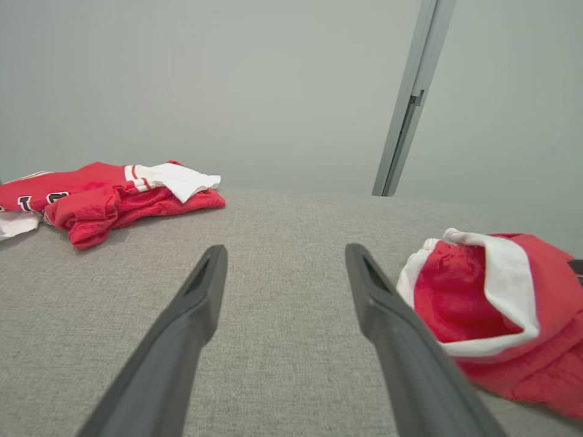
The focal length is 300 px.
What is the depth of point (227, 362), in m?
0.198
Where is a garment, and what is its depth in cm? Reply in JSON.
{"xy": [548, 348], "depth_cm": 17.3}
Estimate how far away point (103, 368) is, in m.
0.189
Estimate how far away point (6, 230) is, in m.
0.289
